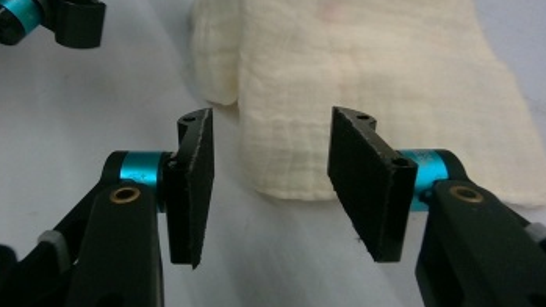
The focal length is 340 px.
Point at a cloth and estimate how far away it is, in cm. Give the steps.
Pixel: (335, 24)
Edges: (196, 71), (509, 71)
Size in pixels = 509 - 196 = 313 px
Actual size ≈ 15.3 cm
Distance = focal length * actual size / size in pixels = 340 * 15.3 / 313 = 16.6 cm
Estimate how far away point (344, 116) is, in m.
0.092
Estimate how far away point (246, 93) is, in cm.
15.2
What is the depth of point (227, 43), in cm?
16.1
